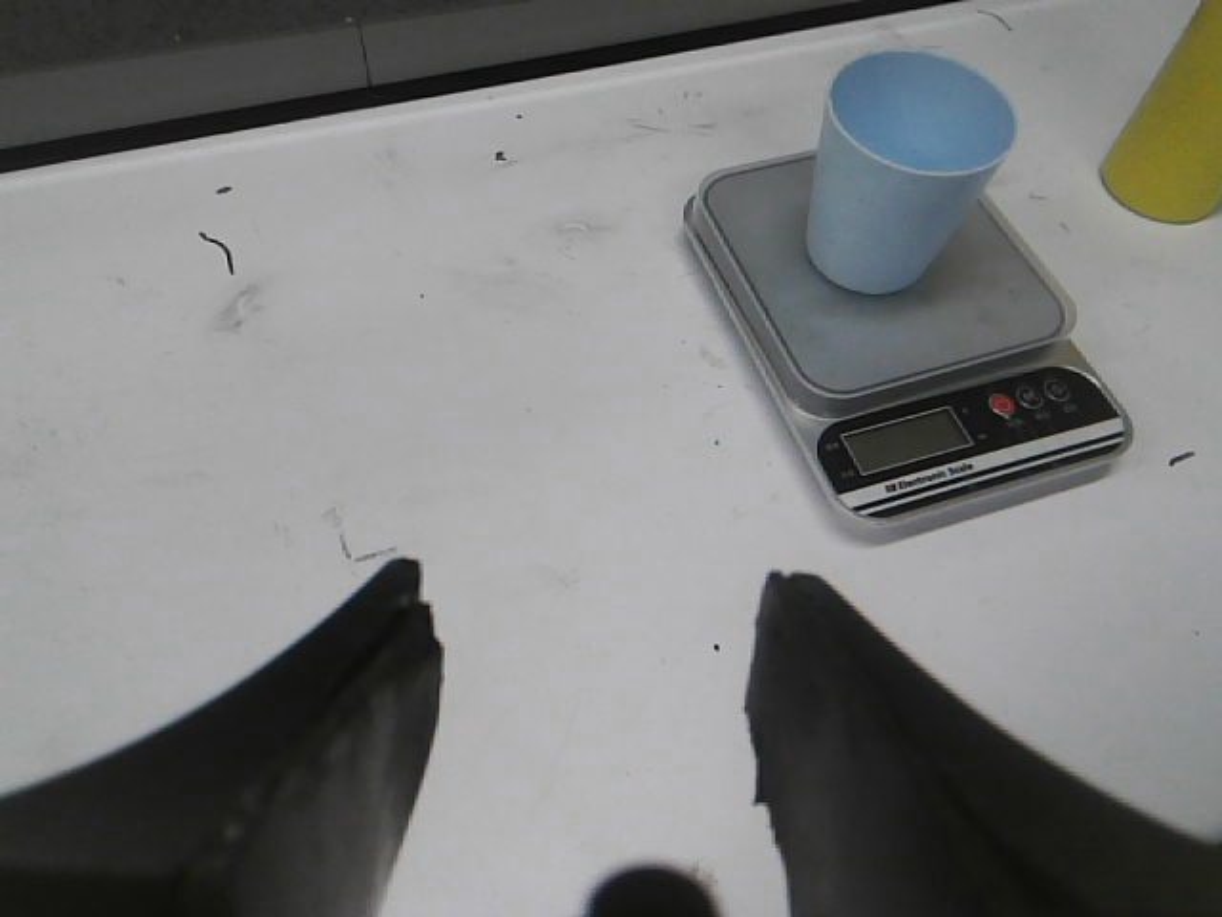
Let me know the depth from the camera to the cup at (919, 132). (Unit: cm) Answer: 41.5 centimetres.
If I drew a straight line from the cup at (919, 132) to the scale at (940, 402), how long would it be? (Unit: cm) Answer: 11.9 centimetres.
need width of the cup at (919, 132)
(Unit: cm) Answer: 6.8 centimetres.
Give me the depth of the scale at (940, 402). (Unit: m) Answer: 0.416 metres.
